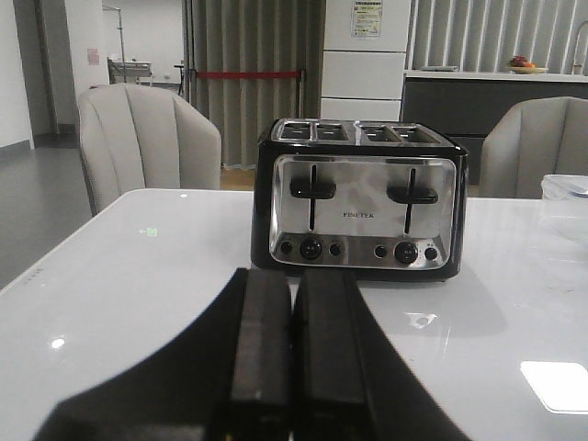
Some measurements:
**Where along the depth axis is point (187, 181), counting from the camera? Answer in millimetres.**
1651 mm

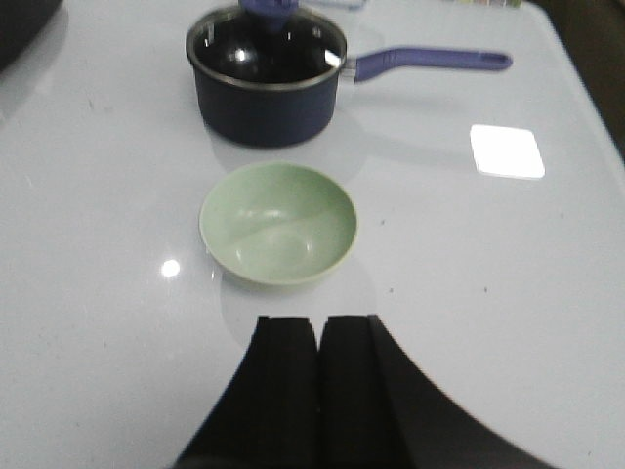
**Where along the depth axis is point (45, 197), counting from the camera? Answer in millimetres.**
470 mm

